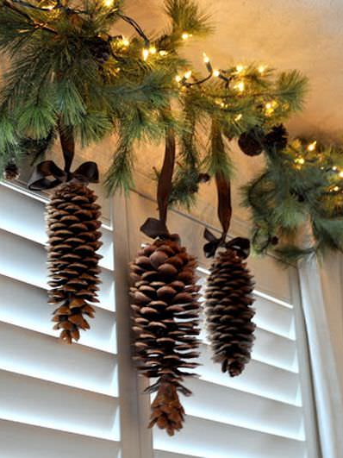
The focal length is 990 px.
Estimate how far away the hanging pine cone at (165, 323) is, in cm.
185.5
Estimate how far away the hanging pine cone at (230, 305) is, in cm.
204.5
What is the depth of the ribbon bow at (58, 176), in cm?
181.1
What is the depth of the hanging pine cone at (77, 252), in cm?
173.2
